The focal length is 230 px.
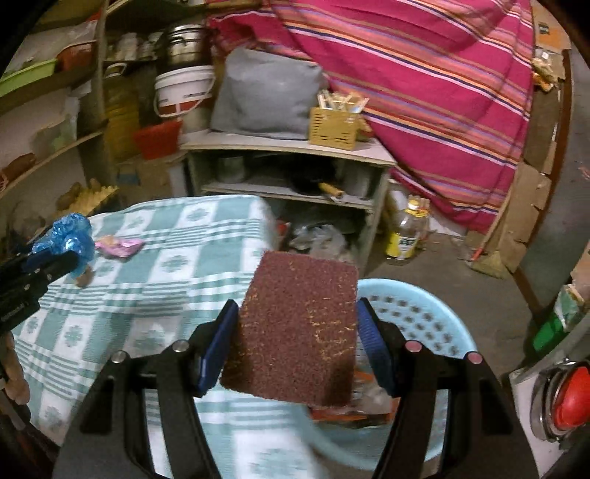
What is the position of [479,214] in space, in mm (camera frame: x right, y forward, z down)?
(1172, 1086, -176)

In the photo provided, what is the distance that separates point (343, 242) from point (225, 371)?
0.959 meters

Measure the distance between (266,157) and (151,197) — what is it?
0.544 m

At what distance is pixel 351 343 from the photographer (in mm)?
103

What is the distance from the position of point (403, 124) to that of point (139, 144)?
1.170m

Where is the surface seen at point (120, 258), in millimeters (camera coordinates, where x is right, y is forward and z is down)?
(-340, 344, 31)

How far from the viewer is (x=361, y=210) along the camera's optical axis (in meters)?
1.046

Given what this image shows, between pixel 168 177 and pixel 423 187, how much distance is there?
1.220 meters

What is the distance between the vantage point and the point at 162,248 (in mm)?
375

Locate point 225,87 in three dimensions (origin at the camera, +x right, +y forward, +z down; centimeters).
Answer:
(-29.8, 76.1, -64.9)

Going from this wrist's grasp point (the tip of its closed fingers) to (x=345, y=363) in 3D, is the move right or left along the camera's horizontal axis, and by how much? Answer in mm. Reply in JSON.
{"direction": "right", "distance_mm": 23}

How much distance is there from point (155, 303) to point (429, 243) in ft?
4.733

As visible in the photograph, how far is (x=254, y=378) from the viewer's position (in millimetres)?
91

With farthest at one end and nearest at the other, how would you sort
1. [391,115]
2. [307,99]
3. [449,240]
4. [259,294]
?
[449,240] → [391,115] → [307,99] → [259,294]

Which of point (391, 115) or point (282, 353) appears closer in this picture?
point (282, 353)

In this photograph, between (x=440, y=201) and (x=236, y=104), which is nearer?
(x=236, y=104)

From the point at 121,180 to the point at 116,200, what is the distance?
0.300 ft

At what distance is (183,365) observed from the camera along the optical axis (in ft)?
0.211

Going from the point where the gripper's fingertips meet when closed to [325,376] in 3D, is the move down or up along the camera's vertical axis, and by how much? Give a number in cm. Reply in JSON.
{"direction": "down", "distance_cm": 2.6}

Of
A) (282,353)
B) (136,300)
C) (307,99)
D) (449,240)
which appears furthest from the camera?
(449,240)

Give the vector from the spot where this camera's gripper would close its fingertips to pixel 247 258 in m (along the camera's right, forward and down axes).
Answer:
(-0.079, 0.229, -0.009)

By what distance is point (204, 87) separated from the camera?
0.802 metres

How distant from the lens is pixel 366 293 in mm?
307

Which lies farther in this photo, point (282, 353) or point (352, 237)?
point (352, 237)

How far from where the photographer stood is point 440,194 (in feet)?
3.486

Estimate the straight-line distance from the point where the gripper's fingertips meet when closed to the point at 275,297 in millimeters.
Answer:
18

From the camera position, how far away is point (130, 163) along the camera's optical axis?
0.698m
